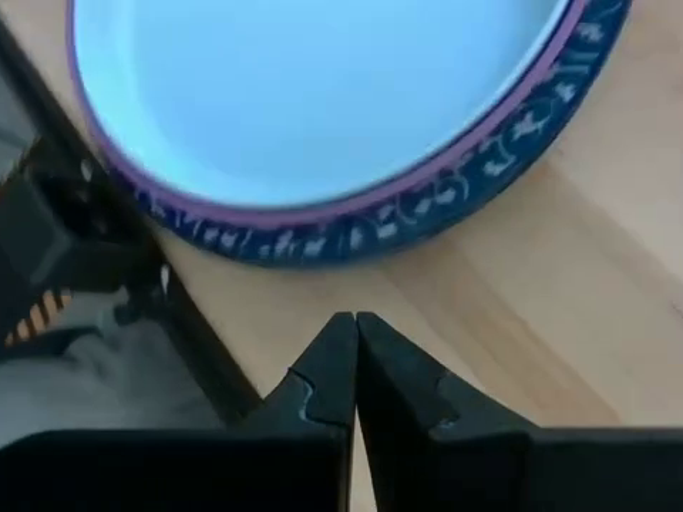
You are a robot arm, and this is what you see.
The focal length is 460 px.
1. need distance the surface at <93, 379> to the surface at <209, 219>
11.7 centimeters
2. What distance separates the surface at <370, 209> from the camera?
14.0 centimeters
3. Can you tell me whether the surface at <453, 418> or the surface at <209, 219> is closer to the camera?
The surface at <453, 418>
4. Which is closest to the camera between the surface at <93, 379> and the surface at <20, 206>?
The surface at <20, 206>
